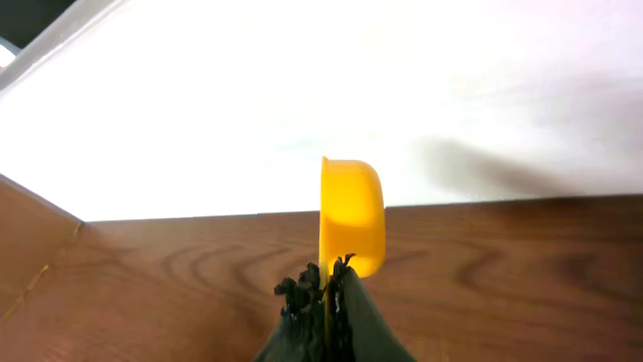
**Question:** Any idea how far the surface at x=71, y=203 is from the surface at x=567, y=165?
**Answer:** Roughly 103.4 cm.

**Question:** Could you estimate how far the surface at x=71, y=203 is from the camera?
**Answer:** Roughly 84.3 cm.

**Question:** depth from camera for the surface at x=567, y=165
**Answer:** Roughly 31.2 cm.

